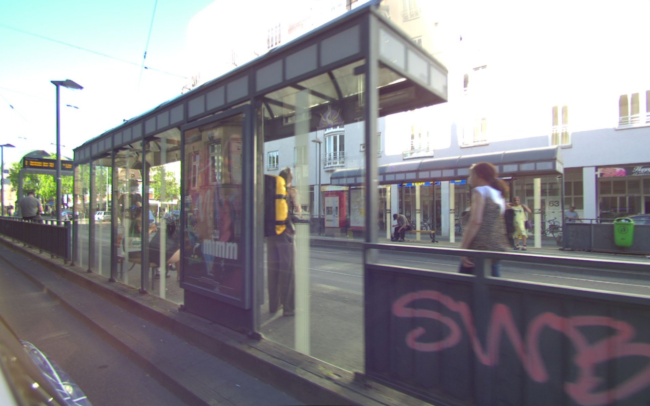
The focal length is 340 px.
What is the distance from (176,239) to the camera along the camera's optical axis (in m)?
5.03

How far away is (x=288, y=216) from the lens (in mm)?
3615

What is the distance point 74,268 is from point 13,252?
6.37m

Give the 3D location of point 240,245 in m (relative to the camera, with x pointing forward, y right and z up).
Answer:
(14.54, -3.40, -1.81)

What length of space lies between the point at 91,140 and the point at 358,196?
6296mm

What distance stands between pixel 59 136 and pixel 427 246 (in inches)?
420

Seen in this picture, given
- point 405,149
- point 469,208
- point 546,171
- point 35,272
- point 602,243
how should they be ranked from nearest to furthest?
point 469,208, point 35,272, point 602,243, point 546,171, point 405,149

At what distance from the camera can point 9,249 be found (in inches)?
480

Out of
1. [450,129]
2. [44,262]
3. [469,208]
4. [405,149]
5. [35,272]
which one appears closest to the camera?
[469,208]

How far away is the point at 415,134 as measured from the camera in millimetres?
20589

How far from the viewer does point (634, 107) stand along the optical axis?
17321 mm

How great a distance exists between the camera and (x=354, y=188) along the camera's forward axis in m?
2.33

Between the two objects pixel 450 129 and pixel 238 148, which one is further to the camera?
pixel 450 129

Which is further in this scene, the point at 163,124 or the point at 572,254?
the point at 572,254

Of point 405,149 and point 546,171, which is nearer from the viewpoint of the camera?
point 546,171

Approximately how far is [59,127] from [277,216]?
831cm

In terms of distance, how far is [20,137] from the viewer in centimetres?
2014

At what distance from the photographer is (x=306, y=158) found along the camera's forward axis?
272 centimetres

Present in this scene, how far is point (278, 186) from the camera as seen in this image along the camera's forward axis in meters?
3.53

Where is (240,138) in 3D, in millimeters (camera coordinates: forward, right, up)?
(3230, -761, 590)

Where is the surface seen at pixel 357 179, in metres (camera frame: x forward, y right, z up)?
(2.33, 0.26, 0.15)

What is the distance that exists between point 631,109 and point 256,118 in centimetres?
1830

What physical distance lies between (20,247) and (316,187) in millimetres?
12786
